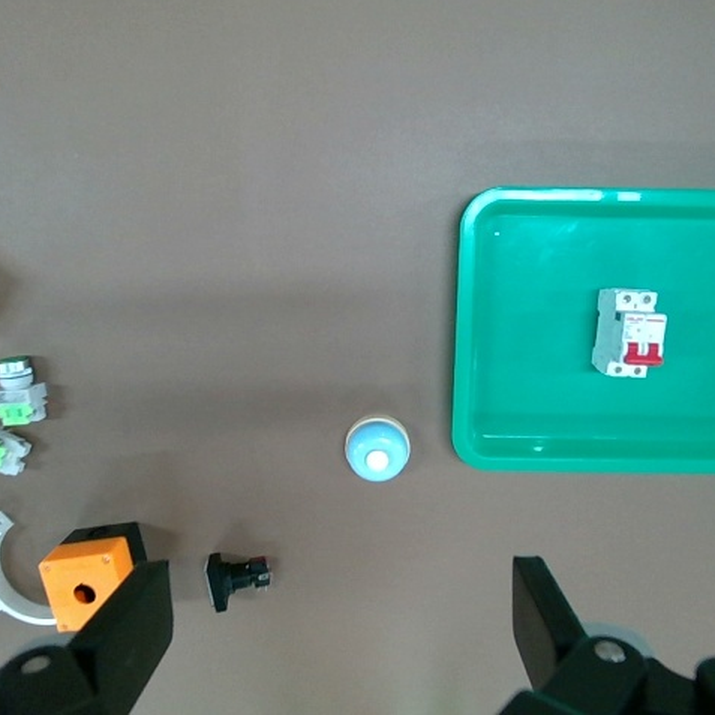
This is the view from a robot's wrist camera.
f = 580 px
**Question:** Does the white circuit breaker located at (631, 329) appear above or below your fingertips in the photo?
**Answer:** above

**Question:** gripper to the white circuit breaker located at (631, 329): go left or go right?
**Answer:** right

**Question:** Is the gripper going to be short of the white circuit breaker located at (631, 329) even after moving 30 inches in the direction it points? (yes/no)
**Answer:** no

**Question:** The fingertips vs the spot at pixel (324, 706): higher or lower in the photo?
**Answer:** higher

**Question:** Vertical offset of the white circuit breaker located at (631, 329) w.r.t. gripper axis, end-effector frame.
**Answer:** up by 1.8 inches

